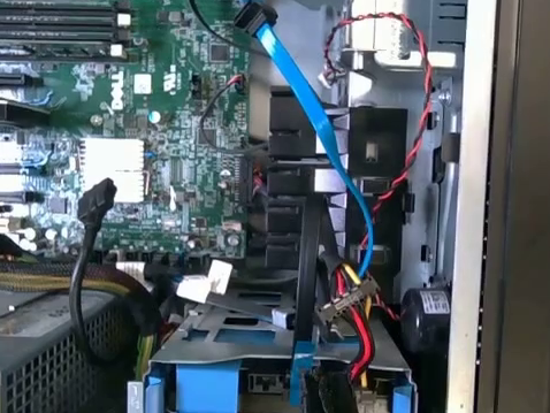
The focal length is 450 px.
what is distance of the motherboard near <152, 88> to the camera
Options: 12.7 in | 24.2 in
12.7 in
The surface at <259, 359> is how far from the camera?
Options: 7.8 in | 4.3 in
7.8 in
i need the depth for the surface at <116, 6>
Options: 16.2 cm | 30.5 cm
30.5 cm
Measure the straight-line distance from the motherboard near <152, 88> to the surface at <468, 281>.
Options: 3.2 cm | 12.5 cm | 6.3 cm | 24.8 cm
24.8 cm
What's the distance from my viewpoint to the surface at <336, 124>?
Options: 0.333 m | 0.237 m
0.237 m
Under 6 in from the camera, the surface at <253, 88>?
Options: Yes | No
No
